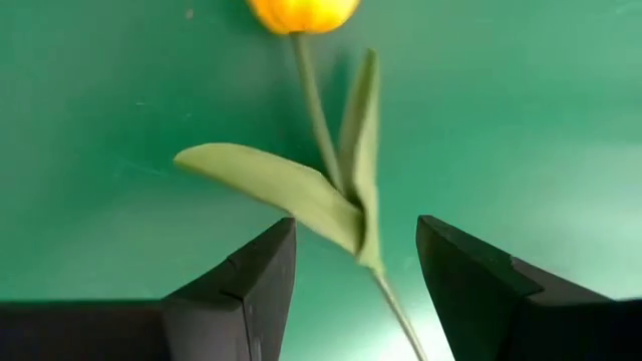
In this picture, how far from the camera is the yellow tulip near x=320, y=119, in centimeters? Around 12.4 cm.
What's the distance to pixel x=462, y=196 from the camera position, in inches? Around 6.9 in.
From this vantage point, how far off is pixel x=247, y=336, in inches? Around 2.7 in.
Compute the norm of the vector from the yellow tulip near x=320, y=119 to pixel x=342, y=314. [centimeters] Around 10.9 cm.
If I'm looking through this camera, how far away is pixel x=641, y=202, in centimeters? Around 25.0 cm.
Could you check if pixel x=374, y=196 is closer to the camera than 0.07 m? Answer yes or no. No.
